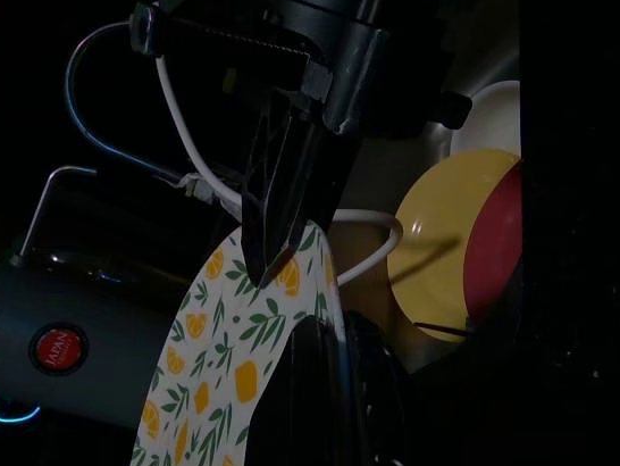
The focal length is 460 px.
Prompt: Looking at this photo, what's the depth of the spot at 112,376? Tell me briefly.
Response: 0.433m or so.

Prompt: how far away is the spot at 437,246 from the camera in this shot
Tell me briefly.
Response: Roughly 0.511m from the viewpoint.

Prompt: is the spot at 269,188 closer than 0.31m to the camera
Answer yes or no.
Response: Yes.

Prompt: How much larger is the depth of the spot at 40,356 than that of the spot at 178,457? Answer in a sentence.
Response: My estimate is 0.226m.

Prompt: What's the z-distance of the spot at 239,247 from the camera? Tell me briefly.
Response: Roughly 0.196m from the viewpoint.

